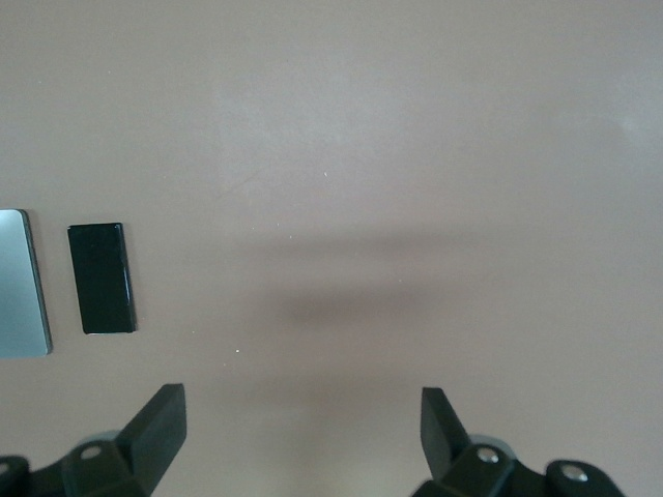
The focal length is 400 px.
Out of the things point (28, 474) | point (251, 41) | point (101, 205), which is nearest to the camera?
point (28, 474)

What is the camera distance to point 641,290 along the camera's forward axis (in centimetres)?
56.9

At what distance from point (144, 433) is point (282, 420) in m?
0.523

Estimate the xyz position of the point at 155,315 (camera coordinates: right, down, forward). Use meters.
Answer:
(-0.253, 0.093, 0.567)

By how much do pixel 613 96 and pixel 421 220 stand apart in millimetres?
296

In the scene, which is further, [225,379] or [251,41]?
[225,379]

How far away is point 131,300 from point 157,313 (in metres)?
0.040

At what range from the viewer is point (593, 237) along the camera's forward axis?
555 millimetres

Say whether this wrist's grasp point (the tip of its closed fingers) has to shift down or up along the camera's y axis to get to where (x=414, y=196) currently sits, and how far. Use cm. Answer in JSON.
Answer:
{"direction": "up", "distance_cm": 13.3}

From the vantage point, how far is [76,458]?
10.5cm

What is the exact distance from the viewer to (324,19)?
0.499 m

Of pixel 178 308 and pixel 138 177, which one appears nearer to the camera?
pixel 138 177

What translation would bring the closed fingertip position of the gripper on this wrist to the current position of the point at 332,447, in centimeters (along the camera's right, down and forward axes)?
(0.8, 24.1, 44.2)

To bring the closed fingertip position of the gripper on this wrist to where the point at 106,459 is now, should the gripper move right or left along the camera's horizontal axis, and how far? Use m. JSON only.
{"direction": "left", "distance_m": 0.049}

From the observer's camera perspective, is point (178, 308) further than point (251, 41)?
Yes

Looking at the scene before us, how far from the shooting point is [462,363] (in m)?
0.585

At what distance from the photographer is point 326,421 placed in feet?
1.965

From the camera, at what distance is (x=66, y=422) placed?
59.5 centimetres

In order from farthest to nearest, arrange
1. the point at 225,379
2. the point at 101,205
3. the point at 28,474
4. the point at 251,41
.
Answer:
the point at 225,379
the point at 101,205
the point at 251,41
the point at 28,474

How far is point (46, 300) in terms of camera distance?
562mm

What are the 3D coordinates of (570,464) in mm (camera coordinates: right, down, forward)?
(57, 52, 96)

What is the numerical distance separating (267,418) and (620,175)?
60.6cm

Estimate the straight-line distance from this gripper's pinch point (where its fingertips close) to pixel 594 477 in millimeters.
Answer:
101

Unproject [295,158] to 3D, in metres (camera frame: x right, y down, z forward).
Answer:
(-0.051, -0.121, 0.531)

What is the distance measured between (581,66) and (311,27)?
1.153 ft

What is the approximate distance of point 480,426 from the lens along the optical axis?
60.2cm

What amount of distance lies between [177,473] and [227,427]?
113mm
